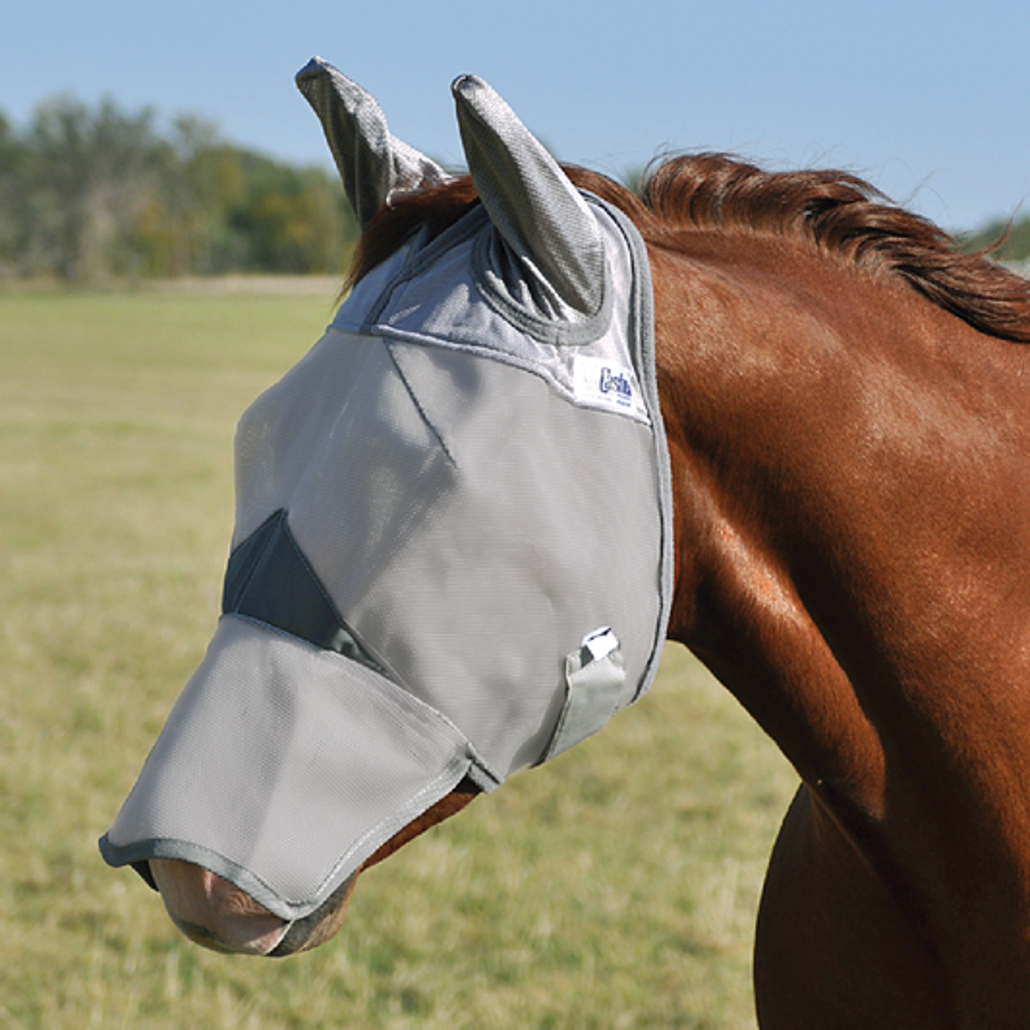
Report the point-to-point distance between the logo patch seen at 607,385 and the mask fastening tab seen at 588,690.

Around 0.22m

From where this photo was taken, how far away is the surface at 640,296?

Around 1.25m

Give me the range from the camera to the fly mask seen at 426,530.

Around 1.20m

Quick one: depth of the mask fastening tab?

Around 1.26m

